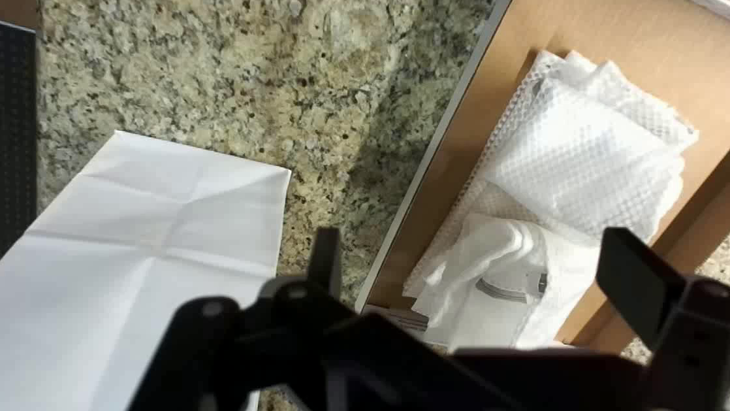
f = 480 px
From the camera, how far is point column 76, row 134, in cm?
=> 40.1 cm
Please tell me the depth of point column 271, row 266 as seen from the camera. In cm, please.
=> 31.8 cm
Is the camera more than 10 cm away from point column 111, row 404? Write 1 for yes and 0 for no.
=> 1
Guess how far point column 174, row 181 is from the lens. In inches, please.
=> 14.6 in
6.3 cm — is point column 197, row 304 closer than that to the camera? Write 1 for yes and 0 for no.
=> 0
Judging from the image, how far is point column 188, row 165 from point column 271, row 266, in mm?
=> 138 mm
